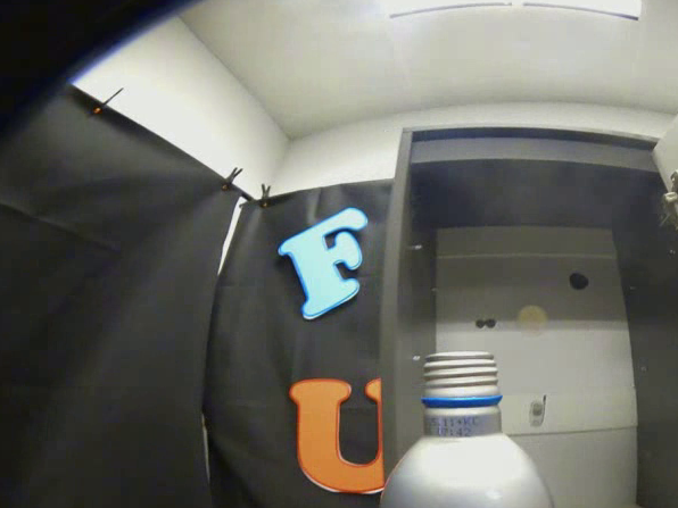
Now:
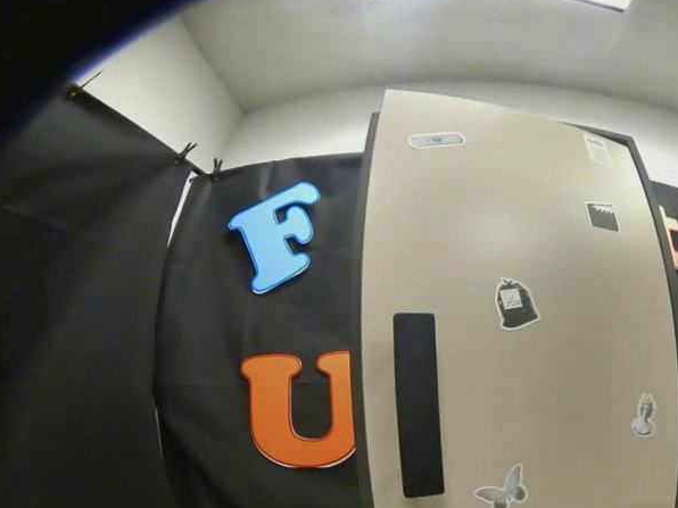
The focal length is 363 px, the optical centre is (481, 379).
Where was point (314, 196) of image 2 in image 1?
[362, 221]
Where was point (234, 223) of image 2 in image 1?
[284, 248]
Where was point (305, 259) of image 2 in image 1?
[354, 285]
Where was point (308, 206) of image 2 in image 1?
[357, 232]
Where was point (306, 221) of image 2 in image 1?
[355, 246]
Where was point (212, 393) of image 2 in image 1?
[260, 415]
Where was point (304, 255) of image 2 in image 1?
[353, 280]
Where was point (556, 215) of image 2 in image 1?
moved
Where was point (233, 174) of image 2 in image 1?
[282, 200]
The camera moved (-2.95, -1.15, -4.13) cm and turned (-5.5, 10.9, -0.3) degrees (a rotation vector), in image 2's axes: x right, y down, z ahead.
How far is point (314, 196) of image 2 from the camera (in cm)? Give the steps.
Match in image 1: (362, 221)
Lens distortion: too large to triangulate
Depth ~ 81.2 cm
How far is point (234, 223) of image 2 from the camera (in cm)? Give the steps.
Match in image 1: (284, 248)
Lens distortion: too large to triangulate
Depth ~ 74.7 cm
